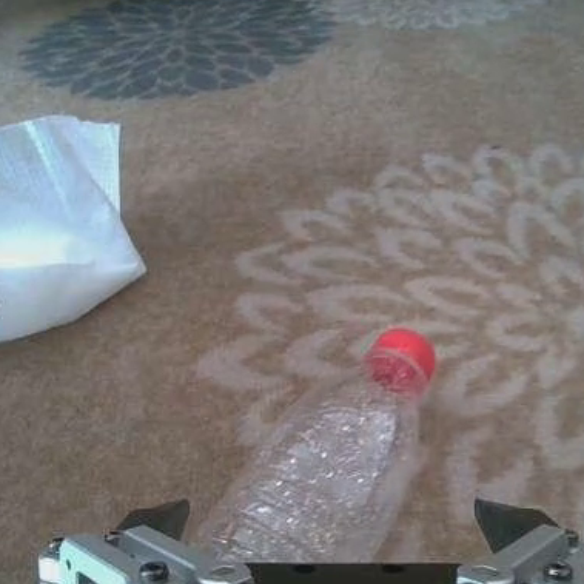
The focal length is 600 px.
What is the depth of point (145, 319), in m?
0.373
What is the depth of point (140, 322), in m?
0.371
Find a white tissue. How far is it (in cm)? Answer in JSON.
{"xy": [28, 187], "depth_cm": 35.8}
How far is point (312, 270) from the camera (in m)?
0.398
